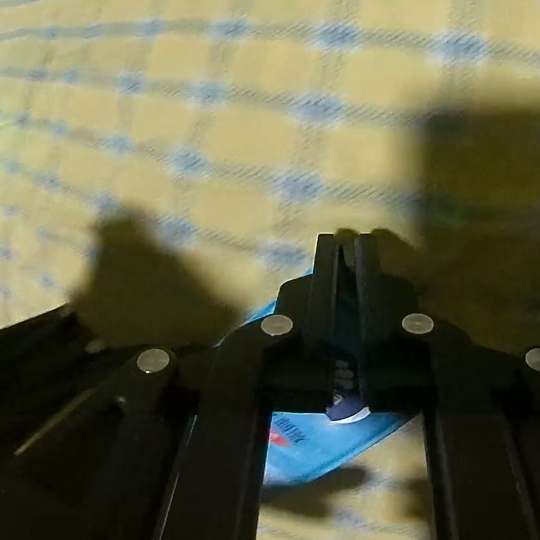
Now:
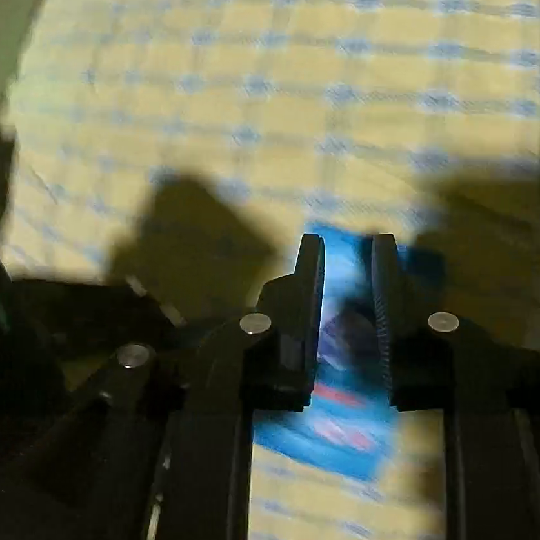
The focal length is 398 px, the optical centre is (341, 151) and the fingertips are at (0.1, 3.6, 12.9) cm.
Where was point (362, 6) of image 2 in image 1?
[327, 49]
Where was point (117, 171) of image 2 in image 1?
[57, 216]
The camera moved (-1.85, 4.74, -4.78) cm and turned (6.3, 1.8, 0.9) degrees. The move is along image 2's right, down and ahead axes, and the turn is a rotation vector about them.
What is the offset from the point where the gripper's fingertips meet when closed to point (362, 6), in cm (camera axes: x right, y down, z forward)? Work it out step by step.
In image 1: (327, 49)
Lens distortion: small
With the camera's turn undone = (327, 49) rotated by (-6.3, -1.8, -0.9) degrees = (314, 95)
Disparity in y = 95 - 6 = 89 px
Pixels from centre = 95 - 151 = -56 px
Depth = (focal length * move down - pixels from centre * move ahead) / disparity = (398 * 4.74 - (-56) * (-4.78)) / 89 = (1886.52 - 267.68) / 89 = 1618.84 / 89 = 18.2 cm
Right of the camera: about 1.0 cm
Down from the camera: about -6.9 cm
Offset = (right, down, depth) - fingertips = (1.0, -6.9, 18.2) - (0.1, 3.6, 12.9) = (0.9, -10.5, 5.3) cm
Would the fingertips close on that exact spot? no
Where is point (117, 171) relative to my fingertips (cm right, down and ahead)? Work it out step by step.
In image 1: (57, 216)
Lens distortion: too large to triangulate
Estimated depth: about 18.4 cm
Right of the camera: about -11.6 cm
Down from the camera: about 1.0 cm
Offset = (right, down, depth) - fingertips = (-11.6, 1.0, 18.4) - (0.1, 3.6, 12.9) = (-11.7, -2.6, 5.5) cm
Would the fingertips close on that exact spot? no
